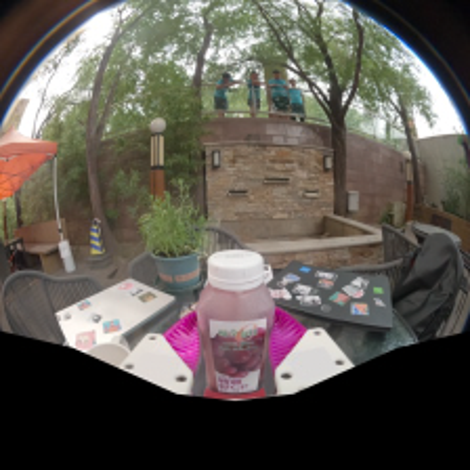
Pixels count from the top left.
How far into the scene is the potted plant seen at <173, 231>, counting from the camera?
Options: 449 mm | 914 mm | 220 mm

449 mm

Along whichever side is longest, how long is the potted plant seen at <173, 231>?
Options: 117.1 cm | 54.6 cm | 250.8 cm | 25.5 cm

25.5 cm

